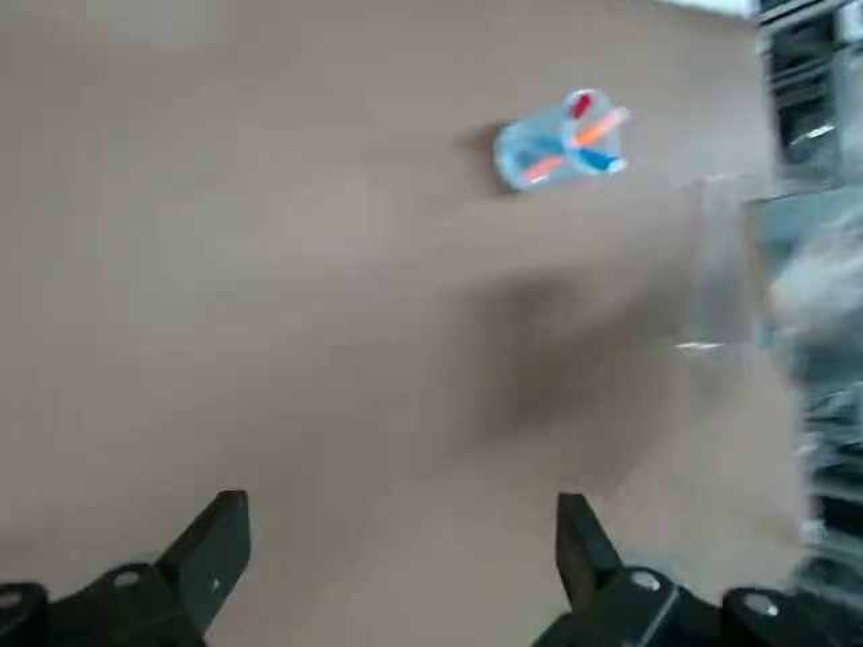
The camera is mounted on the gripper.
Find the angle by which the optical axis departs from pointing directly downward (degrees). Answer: about 36°
